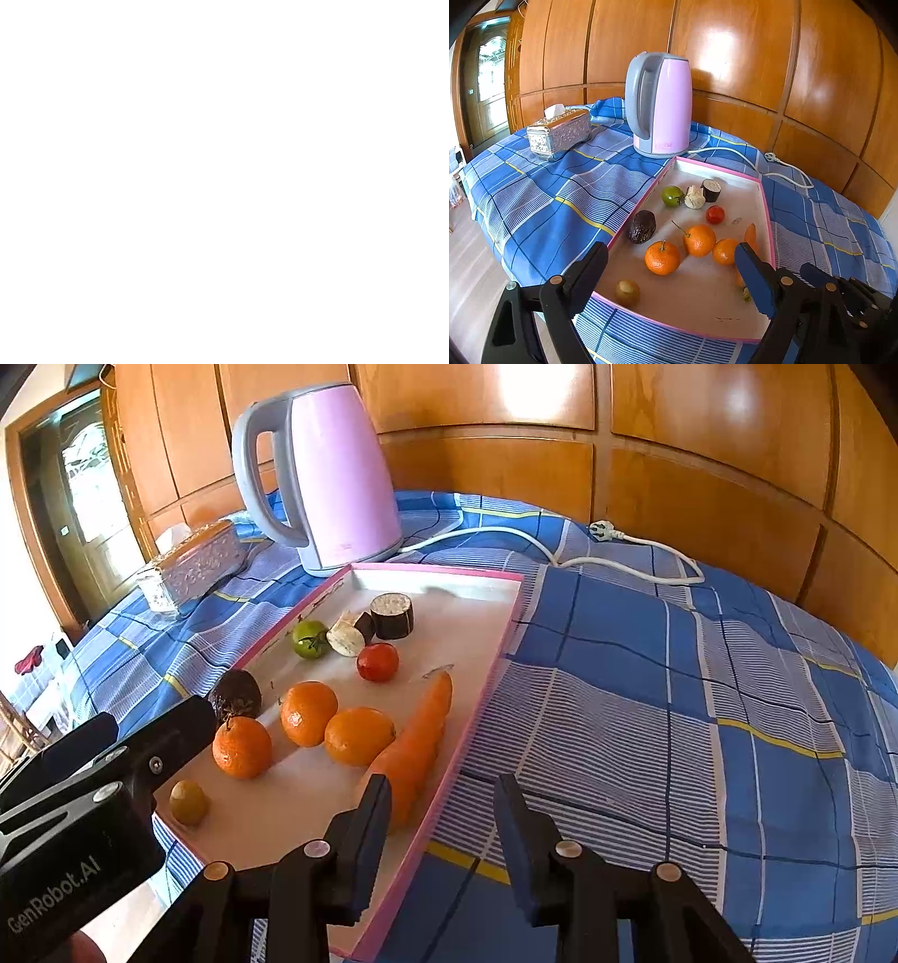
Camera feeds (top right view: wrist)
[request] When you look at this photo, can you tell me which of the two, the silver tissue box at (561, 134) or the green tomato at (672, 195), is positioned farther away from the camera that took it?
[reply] the silver tissue box
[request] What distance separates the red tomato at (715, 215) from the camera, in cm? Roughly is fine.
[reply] approximately 25 centimeters
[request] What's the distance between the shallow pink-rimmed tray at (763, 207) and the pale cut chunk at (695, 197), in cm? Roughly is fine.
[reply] approximately 12 centimeters
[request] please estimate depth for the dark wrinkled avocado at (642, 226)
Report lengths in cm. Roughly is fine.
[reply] approximately 19 centimeters
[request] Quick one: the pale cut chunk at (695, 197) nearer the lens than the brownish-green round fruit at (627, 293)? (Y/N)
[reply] N
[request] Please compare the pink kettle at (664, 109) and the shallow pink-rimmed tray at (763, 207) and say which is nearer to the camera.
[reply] the shallow pink-rimmed tray
